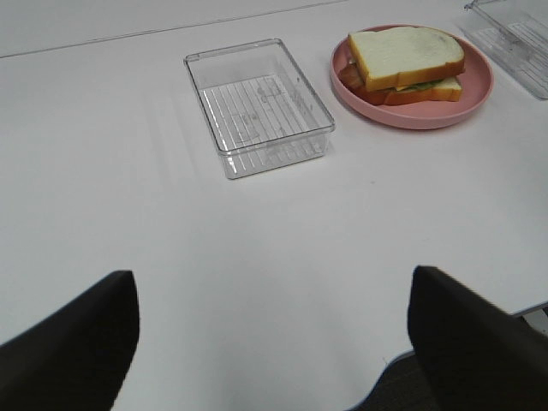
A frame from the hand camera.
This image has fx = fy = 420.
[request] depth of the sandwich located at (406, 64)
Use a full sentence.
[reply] The camera sees the sandwich located at (406, 64) at a depth of 20.8 inches.
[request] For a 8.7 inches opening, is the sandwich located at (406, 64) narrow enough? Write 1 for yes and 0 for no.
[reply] 1
